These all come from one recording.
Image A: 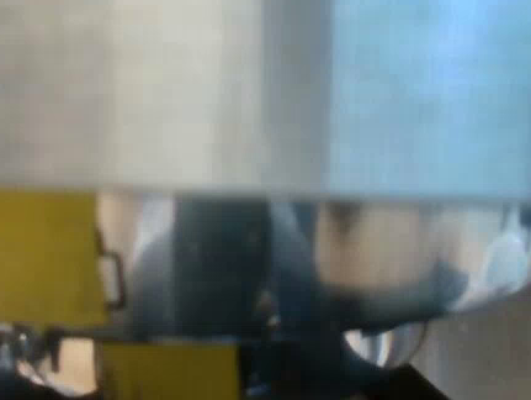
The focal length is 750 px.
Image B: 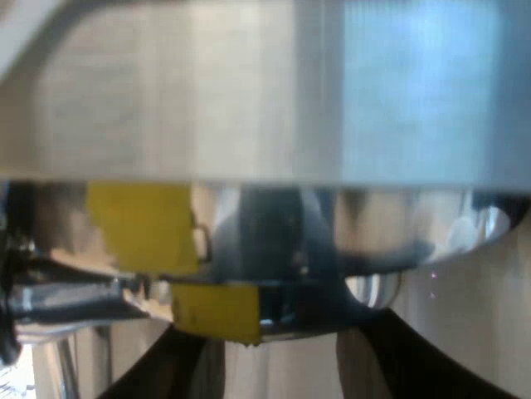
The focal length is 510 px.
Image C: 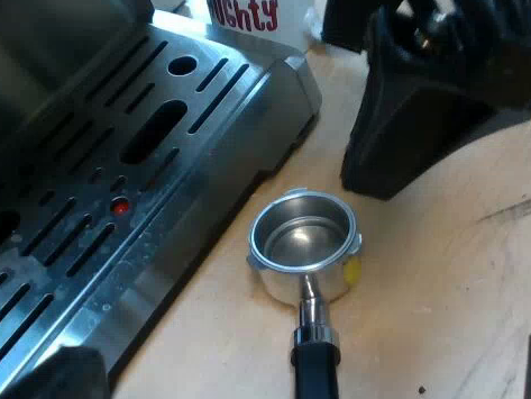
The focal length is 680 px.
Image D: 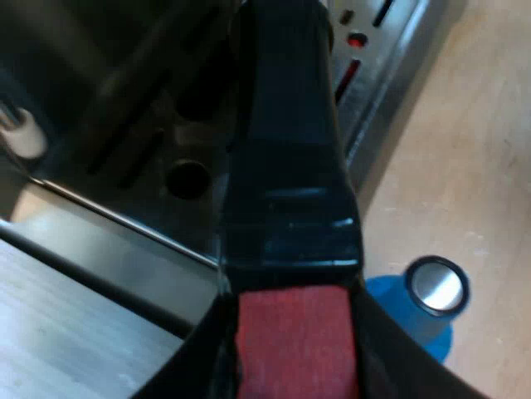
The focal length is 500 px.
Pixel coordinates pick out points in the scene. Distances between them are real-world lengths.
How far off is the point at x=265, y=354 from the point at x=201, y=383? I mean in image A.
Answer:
~0.8 centimetres.
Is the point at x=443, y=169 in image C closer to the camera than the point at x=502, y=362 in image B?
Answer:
Nope.
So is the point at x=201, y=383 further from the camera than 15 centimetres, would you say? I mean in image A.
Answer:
Nope.
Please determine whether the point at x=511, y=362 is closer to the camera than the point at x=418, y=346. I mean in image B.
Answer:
Nope.
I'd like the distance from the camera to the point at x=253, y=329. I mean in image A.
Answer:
~6.6 centimetres.
